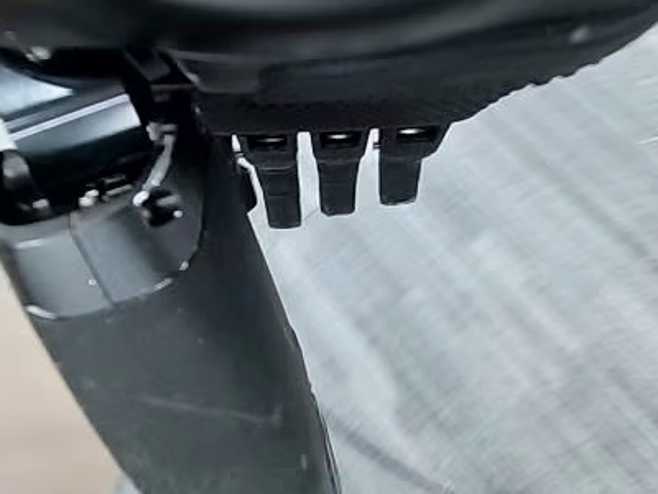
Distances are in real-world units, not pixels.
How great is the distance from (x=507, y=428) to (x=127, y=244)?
55.9 centimetres

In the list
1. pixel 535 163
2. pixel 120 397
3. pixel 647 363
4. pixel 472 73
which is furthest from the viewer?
pixel 535 163

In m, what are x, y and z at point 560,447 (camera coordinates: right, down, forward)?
(0.236, 0.207, 0.533)

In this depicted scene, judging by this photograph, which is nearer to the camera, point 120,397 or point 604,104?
point 120,397

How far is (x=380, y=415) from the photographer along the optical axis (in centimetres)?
57.5

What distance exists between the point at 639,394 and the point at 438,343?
19.9cm

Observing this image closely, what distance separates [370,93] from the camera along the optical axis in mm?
56

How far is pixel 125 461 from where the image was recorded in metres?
0.101

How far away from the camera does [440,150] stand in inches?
25.51

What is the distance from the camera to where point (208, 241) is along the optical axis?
75mm

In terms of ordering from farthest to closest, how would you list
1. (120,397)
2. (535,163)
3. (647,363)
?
(535,163), (647,363), (120,397)

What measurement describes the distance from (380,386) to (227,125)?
0.553 meters

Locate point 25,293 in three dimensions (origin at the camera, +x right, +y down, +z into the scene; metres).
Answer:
(-0.047, 0.007, 0.073)

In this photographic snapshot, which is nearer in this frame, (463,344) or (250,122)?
(250,122)

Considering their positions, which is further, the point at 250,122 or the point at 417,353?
the point at 417,353

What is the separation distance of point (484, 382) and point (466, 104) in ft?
1.777

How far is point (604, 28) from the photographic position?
0.051 meters

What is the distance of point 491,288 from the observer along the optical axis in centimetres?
58.9

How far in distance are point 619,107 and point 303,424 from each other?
64.4cm

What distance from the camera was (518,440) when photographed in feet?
1.778

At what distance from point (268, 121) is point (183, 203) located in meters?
0.017

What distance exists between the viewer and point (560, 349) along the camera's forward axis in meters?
0.558

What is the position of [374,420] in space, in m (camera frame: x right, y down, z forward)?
(0.051, 0.201, 0.575)
